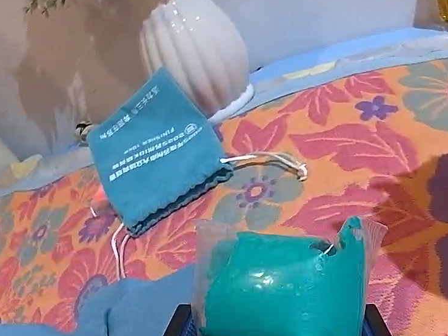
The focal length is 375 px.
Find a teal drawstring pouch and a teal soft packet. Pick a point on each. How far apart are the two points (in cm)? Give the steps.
Teal drawstring pouch: pixel (157, 163), depth ≈ 26.9 cm
Teal soft packet: pixel (282, 303), depth ≈ 10.1 cm
Difference across the image ≈ 11.0 cm
Depth difference = 26.9 - 10.1 = 16.8 cm
Total distance = √(difference across the image² + depth difference²) = √(11.0² + 16.8²) = 20.1 cm
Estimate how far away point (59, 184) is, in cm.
35.5
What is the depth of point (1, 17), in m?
0.334
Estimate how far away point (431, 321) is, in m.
0.136
